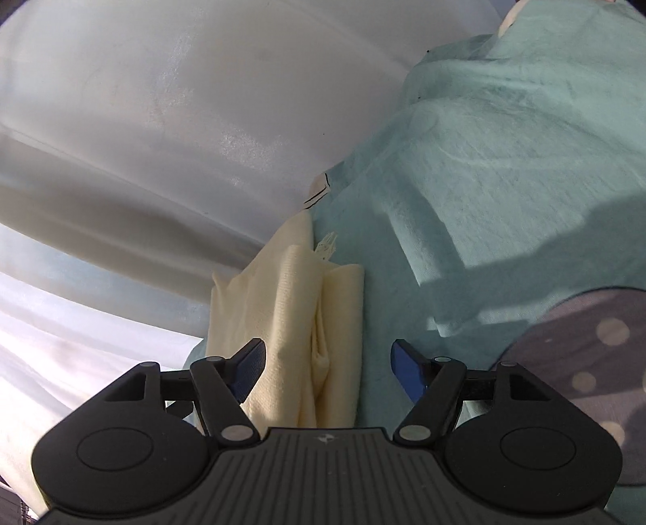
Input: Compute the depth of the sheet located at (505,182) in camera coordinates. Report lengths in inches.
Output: 5.2
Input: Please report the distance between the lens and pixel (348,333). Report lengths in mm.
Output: 180
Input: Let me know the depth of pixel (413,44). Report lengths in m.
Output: 0.287
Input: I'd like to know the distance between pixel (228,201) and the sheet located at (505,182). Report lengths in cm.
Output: 39.8
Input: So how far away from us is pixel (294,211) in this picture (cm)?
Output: 47.3
